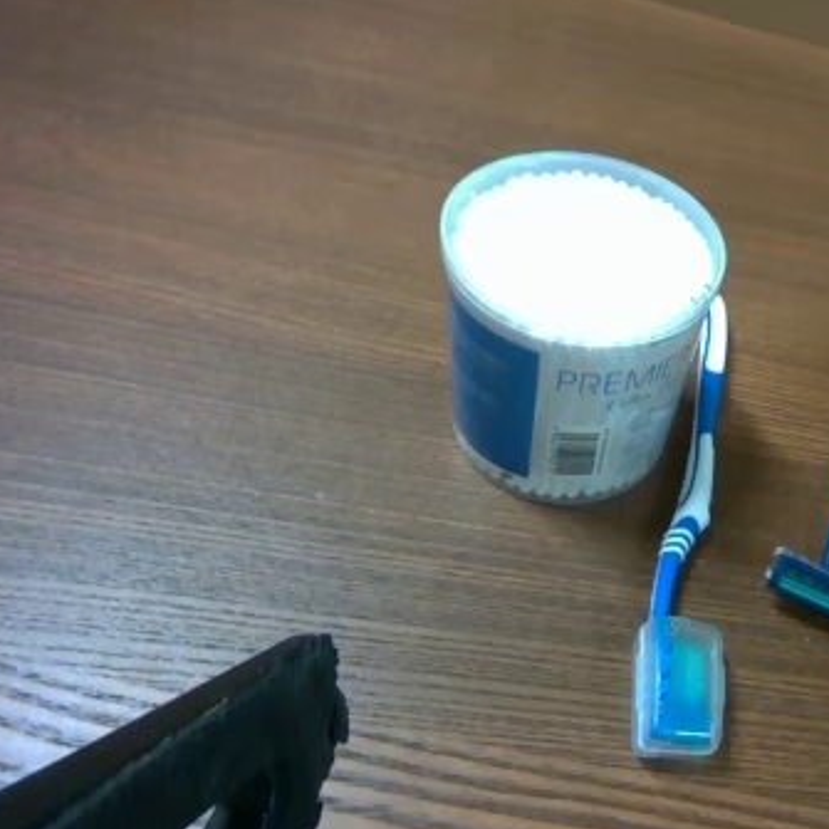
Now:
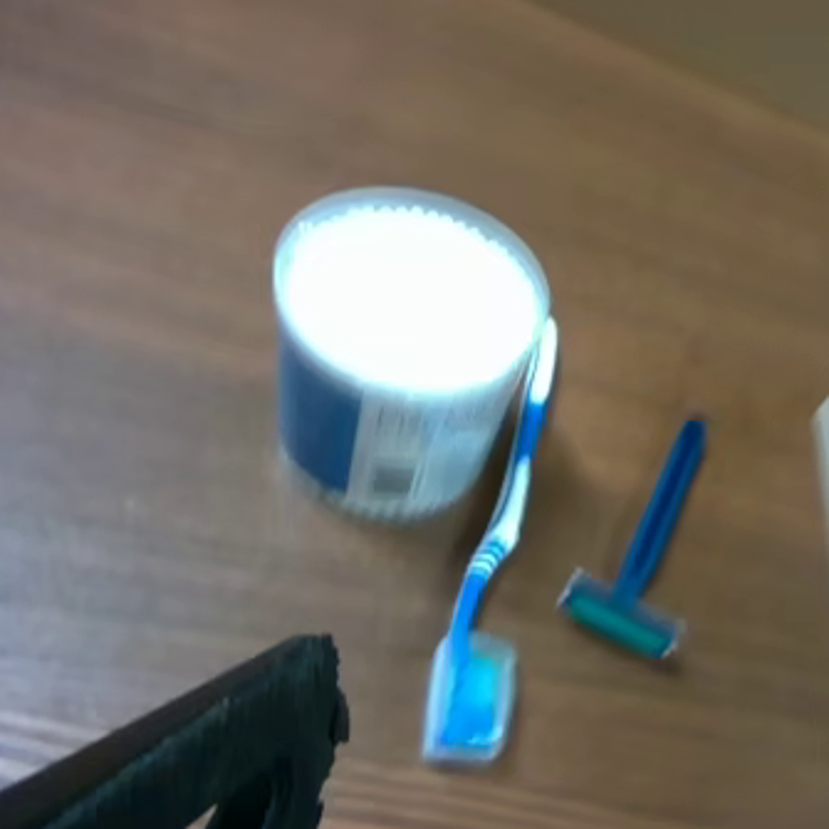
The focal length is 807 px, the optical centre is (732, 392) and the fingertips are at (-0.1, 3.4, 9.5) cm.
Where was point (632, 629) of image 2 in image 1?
out of view
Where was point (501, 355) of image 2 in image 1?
[681, 300]
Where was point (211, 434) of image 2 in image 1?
[389, 425]
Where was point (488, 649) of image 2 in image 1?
[692, 635]
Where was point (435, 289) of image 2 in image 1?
[604, 242]
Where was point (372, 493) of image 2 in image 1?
[555, 469]
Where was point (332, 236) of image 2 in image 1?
[497, 203]
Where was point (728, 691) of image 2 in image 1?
out of view
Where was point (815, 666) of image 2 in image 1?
out of view
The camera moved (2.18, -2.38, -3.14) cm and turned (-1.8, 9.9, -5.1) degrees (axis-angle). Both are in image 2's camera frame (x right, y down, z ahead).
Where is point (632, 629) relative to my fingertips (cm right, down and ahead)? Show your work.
In image 1: out of view, so can't triangulate
Depth by eye ≈ 28.2 cm
Right of the camera = (x − centre x) × depth / focal length = (632 − 732) × 28.2 / 807 = -3.5 cm
Down from the camera = (y − centre y) × depth / focal length = (629 − 392) × 28.2 / 807 = 8.3 cm
From the fingertips = (right, down, depth) − fingertips = (-3.5, 8.3, 28.2) − (-0.1, 3.4, 9.5) = (-3.4, 4.9, 18.7) cm
Would the fingertips close on that exact spot? no
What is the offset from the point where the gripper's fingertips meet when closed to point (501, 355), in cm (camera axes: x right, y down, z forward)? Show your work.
In image 1: (681, 300)
Lens distortion: small
Without the rotation = (681, 300) rotated by (1.8, -9.9, 5.1) degrees = (548, 261)
Shift in y = 261 − 355 = -94 px
Pixels from centre = 261 − 392 = -131 px
Depth = (focal length × move down − pixels from centre × move ahead) / shift = (807 × (-2.38) − (-131) × (-3.14)) / (-94) = (-1920.66 − 411.34) / (-94) = -2332 / (-94) = 24.8 cm
Right of the camera = (x − centre x) × depth / focal length = (501 − 732) × 24.8 / 807 = -7.1 cm
Down from the camera = (y − centre y) × depth / focal length = (355 − 392) × 24.8 / 807 = -1.1 cm
From the fingertips = (right, down, depth) − fingertips = (-7.1, -1.1, 24.8) − (-0.1, 3.4, 9.5) = (-7.0, -4.5, 15.3) cm
Would the fingertips close on that exact spot? no
